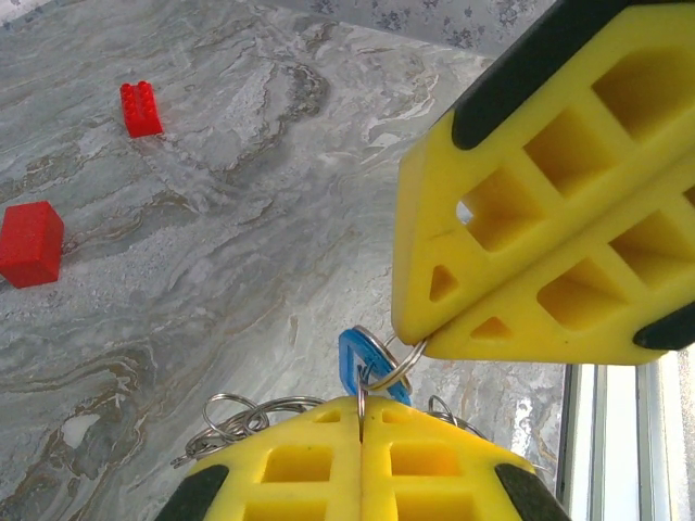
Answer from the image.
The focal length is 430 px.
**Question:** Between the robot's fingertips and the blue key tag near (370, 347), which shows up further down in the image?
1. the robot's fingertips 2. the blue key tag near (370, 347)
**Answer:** 1

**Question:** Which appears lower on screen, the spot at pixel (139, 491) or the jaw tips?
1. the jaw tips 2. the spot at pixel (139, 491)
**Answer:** 2

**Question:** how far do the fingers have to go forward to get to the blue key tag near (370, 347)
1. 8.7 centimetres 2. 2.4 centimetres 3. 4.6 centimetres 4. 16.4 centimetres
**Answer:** 2

